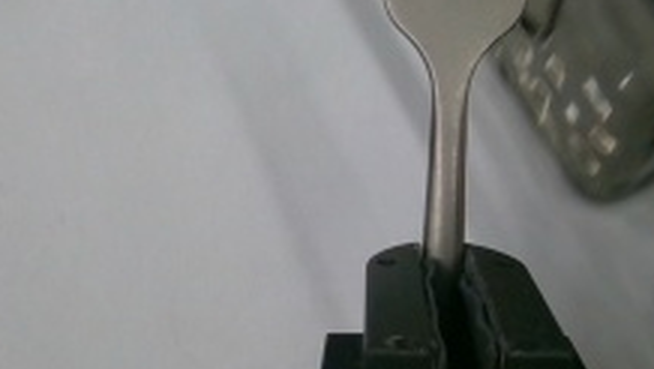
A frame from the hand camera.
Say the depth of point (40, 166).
Roughly 197 mm.
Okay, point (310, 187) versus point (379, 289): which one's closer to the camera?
Point (379, 289).
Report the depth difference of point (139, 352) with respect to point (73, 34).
Roughly -44 mm.
